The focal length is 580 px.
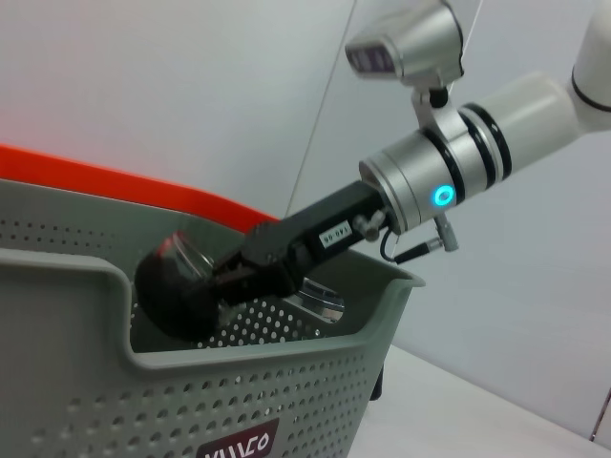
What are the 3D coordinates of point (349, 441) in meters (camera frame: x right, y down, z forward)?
(0.034, 0.143, 0.402)

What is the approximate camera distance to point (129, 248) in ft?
1.651

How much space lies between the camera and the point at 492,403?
85.7 centimetres

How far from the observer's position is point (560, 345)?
866mm

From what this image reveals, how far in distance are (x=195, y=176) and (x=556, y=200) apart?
1.907 ft

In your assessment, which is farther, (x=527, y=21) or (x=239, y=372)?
(x=527, y=21)

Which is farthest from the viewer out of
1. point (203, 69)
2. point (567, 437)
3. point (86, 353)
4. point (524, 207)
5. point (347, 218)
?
point (524, 207)

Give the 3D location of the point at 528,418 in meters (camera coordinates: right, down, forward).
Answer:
(0.326, 0.265, 0.838)

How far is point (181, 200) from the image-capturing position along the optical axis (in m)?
0.531

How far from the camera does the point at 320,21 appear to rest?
2.090ft

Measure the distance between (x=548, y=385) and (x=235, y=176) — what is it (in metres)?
0.583

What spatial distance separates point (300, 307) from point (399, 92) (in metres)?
0.448

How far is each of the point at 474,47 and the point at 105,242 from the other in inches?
28.67

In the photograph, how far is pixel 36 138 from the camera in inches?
17.18

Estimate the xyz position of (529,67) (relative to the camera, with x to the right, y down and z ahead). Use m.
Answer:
(0.359, -0.260, 0.917)

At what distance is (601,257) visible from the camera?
2.779ft

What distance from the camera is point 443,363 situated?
95.8 centimetres

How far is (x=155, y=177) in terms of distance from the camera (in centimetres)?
53.3

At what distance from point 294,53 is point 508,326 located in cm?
55.0

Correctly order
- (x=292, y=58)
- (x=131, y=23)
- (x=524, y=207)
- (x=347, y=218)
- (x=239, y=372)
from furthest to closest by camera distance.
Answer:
(x=524, y=207), (x=292, y=58), (x=131, y=23), (x=347, y=218), (x=239, y=372)

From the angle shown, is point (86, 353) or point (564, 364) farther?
point (564, 364)

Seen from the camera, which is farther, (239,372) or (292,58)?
(292,58)
